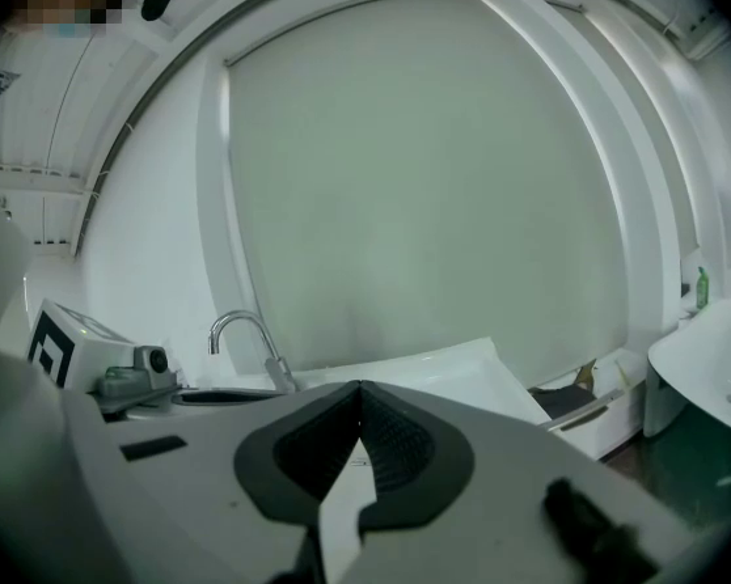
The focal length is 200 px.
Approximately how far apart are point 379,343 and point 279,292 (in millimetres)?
427

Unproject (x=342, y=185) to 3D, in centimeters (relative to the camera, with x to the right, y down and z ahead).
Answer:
(-7.8, -37.2, 63.1)

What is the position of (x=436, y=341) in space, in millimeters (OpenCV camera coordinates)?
(245, 169, 649)

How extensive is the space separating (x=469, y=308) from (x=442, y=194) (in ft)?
1.261

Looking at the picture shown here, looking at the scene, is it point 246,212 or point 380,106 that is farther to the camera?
point 246,212

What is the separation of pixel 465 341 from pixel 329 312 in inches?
19.24

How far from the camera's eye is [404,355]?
0.672 m

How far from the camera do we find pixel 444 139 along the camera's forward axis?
545mm

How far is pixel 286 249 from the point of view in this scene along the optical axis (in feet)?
2.309

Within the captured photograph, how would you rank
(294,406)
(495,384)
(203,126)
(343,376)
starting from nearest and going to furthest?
(294,406) → (495,384) → (343,376) → (203,126)

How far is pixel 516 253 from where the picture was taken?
1.844 feet

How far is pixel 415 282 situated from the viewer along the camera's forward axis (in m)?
0.634

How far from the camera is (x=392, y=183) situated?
601 millimetres

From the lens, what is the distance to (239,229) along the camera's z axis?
0.740 m

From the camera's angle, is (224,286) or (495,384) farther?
(224,286)

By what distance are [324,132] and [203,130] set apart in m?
0.576

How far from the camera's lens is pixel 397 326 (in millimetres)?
665

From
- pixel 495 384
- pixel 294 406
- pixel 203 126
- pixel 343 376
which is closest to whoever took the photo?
pixel 294 406

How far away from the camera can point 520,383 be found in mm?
623

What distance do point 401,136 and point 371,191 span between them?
230mm

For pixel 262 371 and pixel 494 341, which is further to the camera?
pixel 262 371

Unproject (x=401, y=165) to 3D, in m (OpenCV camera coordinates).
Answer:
(0.123, -0.422, 0.586)

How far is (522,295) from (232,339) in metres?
1.030
